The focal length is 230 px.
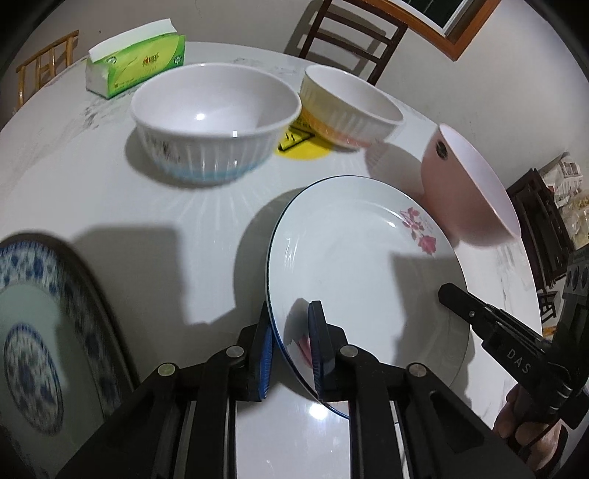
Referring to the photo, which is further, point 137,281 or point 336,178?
point 336,178

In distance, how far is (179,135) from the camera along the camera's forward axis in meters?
0.09

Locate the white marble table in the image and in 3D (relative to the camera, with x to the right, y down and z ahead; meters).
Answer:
(129, 206), at (-0.115, -0.031, 0.126)

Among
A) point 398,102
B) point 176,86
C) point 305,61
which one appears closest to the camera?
point 176,86

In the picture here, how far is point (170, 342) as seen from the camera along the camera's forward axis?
104 mm

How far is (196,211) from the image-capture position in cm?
14.2

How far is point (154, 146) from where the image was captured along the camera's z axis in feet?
0.32

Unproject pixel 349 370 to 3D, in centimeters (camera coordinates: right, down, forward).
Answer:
(2.0, 4.2, 7.0)

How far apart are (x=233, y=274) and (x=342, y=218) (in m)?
0.09

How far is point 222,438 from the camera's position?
4.0 cm

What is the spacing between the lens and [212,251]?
134 millimetres

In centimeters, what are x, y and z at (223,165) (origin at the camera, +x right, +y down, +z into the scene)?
(-4.0, -4.8, 11.9)

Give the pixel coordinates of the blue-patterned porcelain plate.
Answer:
(33, 332)

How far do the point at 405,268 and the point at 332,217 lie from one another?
75 mm

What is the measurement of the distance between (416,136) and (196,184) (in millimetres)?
385

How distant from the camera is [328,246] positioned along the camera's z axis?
6.13 inches

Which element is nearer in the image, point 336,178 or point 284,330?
point 284,330

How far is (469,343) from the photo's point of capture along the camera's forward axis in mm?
169

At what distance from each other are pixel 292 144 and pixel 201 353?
0.19m
